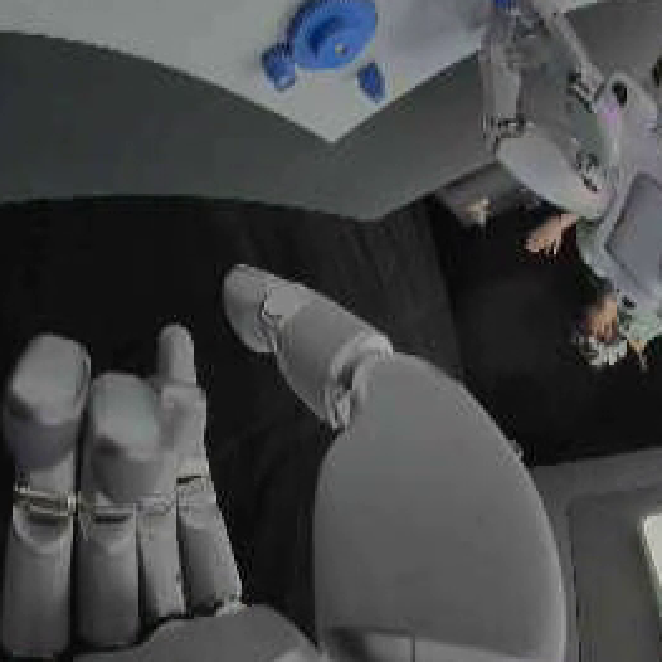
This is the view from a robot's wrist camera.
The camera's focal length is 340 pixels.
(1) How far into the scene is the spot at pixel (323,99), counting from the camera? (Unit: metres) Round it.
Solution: 0.29 m
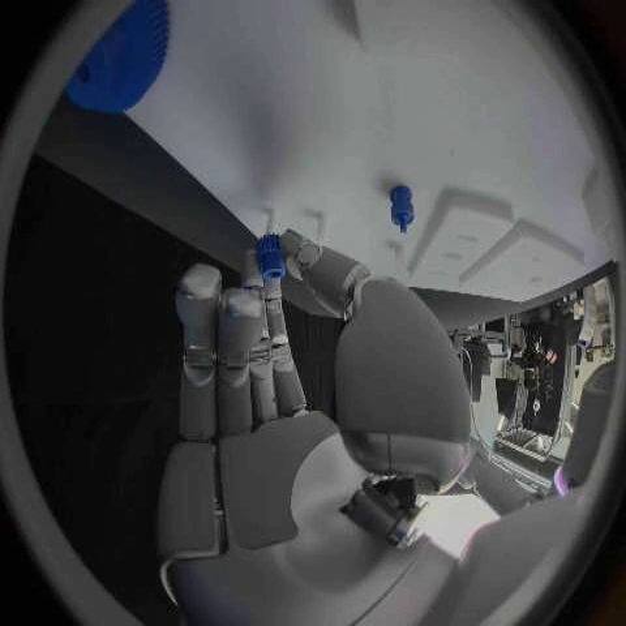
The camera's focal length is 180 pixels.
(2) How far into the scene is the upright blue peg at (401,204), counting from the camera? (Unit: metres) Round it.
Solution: 0.08 m
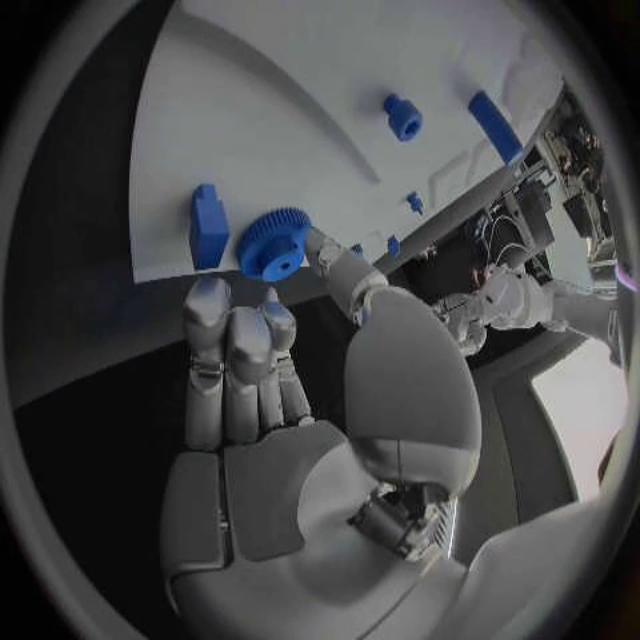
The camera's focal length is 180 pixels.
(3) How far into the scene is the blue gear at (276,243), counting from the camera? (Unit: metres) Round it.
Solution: 0.11 m
